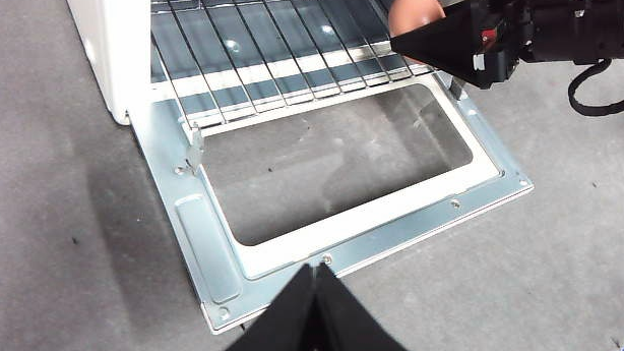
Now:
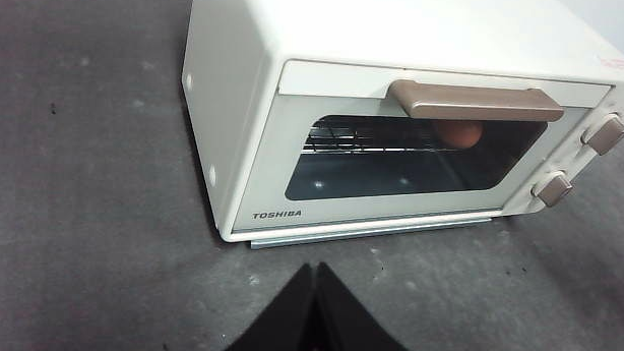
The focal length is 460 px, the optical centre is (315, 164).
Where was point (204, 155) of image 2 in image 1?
[79, 23]
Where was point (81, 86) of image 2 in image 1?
out of view
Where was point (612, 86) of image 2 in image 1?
out of view
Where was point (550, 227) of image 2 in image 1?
hidden
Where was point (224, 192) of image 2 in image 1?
[102, 71]
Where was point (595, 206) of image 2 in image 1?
hidden
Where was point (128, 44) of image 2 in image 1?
out of view
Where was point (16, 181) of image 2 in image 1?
out of view
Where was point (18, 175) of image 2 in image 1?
out of view
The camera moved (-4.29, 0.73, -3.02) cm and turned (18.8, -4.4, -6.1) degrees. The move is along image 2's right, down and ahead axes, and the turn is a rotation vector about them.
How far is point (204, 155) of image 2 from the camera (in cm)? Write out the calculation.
Match in image 1: (79, 23)
Lens distortion: small
Without the rotation = (79, 23) rotated by (-18.8, 4.4, 6.1) degrees = (140, 160)
Disparity in x = 140 - 204 = -64 px
Pixels from centre = 140 - 315 = -175 px
Depth = (focal length * move right - pixels from centre * move ahead) / disparity = (460 * (-4.29) - (-175) * (-3.02)) / (-64) = (-1973.4 - 528.5) / (-64) = -2501.9 / (-64) = 39.1 cm
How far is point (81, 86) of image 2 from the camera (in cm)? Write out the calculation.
Match in image 1: out of view, so can't triangulate
Depth by eye ≈ 47.7 cm
